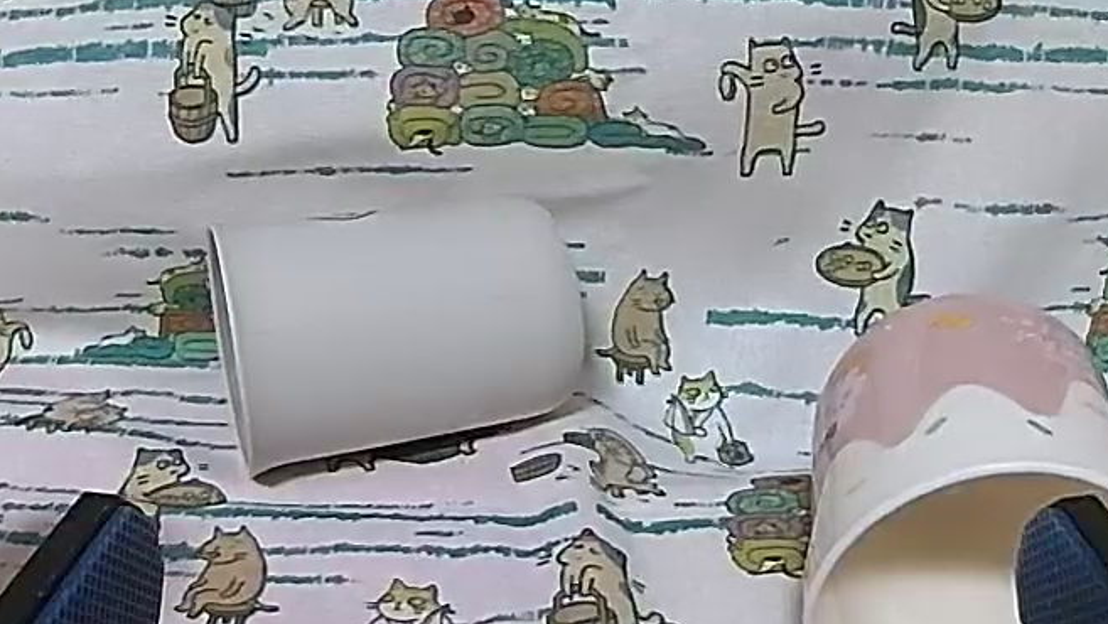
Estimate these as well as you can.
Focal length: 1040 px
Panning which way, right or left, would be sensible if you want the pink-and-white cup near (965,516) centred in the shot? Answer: Right
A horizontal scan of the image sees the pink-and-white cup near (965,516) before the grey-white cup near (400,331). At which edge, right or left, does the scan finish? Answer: Left
